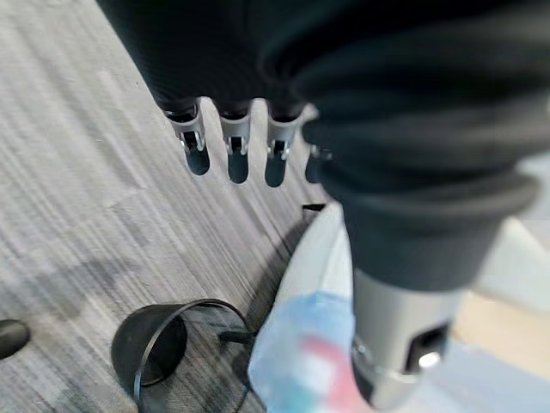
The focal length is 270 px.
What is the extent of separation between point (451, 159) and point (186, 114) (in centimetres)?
13.1

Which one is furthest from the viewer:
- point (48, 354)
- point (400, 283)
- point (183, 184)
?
point (183, 184)

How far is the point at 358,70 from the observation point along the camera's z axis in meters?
0.048

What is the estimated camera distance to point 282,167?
0.176m

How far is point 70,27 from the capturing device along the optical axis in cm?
56.1

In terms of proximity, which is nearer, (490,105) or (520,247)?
(490,105)

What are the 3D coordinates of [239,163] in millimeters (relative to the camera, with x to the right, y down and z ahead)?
(-29, -41, 188)

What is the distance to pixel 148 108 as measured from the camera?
0.645 metres

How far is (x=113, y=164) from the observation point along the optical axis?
580mm

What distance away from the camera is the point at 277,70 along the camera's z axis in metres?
0.063

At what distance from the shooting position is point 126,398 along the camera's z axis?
1.742ft

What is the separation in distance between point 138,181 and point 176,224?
128 millimetres

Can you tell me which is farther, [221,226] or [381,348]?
[221,226]

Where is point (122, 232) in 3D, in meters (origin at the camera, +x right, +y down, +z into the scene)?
(-0.335, 0.023, 0.571)

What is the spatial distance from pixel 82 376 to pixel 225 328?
301mm

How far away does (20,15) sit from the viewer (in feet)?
1.660

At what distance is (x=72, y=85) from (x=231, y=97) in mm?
652

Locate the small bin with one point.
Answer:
(155, 348)
